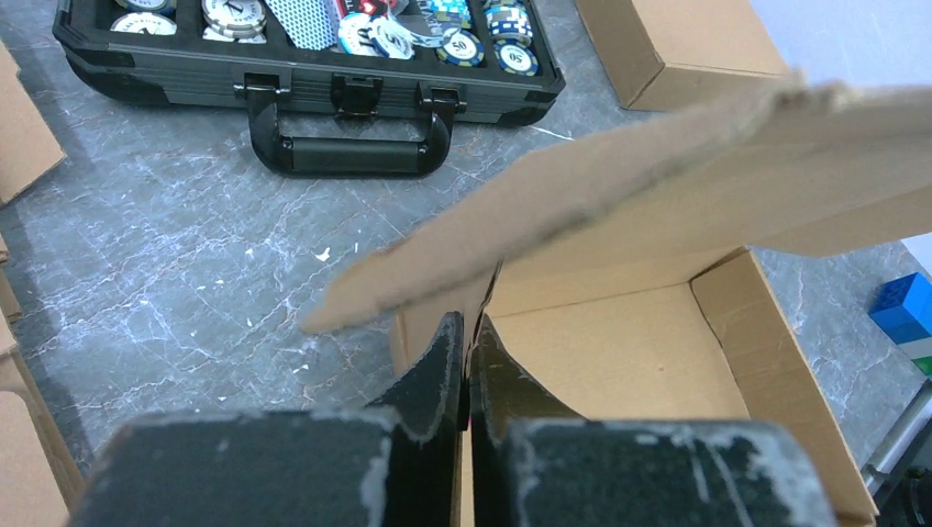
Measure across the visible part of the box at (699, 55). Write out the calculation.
Physical size ≈ 19.7 cm
Endpoints: (599, 55), (779, 55)
Size in the image = 779 − 599 = 180 px
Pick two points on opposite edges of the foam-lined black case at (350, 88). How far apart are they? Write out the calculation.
Physical size ≈ 31.9 cm
Endpoints: (92, 88), (562, 88)
Size in the image = 562 − 92 = 470 px
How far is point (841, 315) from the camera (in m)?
0.464
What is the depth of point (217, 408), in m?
0.264
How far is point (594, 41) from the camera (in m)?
0.509
